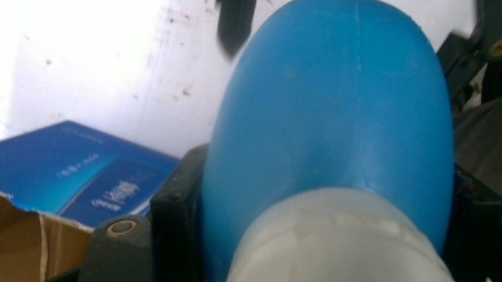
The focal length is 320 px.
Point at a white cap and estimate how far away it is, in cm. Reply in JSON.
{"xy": [337, 261], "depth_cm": 5.1}
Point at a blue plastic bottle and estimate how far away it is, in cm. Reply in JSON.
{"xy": [334, 120], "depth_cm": 7.0}
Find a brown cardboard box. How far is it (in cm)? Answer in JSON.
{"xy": [23, 245], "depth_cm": 31.3}
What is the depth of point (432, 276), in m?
0.051
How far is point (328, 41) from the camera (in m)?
0.077
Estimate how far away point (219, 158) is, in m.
0.079
